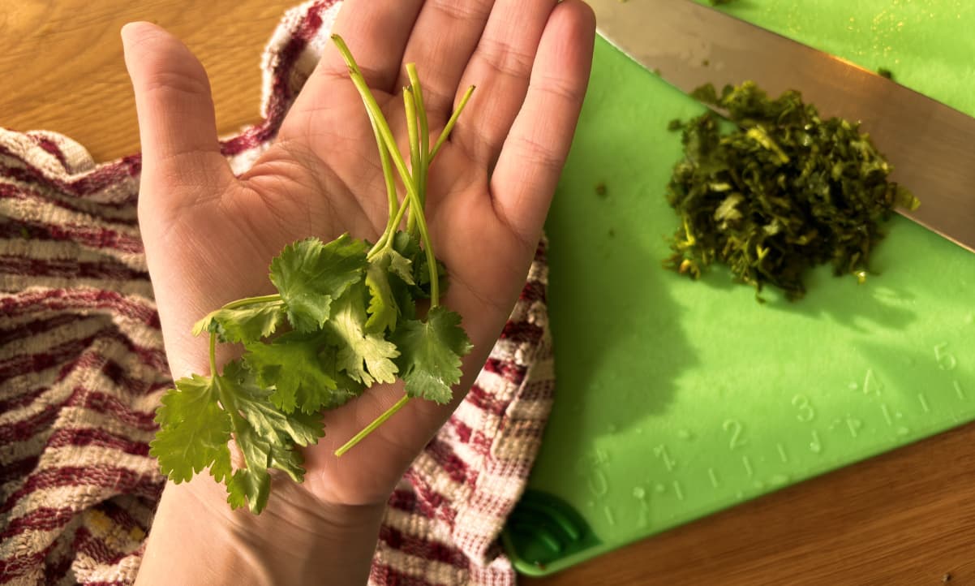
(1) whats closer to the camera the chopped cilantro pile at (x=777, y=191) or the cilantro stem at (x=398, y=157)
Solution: cilantro stem
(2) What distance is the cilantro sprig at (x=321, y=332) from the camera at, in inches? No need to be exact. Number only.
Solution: 10
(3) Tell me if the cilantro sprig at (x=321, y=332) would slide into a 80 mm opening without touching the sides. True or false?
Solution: True.
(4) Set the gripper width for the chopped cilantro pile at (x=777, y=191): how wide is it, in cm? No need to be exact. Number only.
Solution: 7
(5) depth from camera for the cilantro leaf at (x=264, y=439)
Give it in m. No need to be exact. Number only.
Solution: 0.24
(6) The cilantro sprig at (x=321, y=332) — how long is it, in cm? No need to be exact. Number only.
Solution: 12
